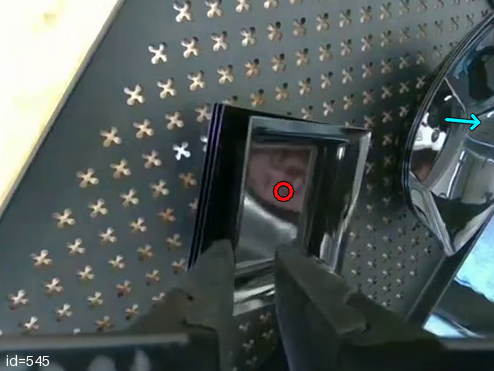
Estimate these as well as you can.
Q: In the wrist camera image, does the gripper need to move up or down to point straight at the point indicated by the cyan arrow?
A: Up.
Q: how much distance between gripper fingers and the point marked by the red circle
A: 1.5 in.
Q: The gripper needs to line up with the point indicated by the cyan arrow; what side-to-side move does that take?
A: 4.2 in to the right.
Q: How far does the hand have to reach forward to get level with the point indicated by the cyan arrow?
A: 2.9 in.
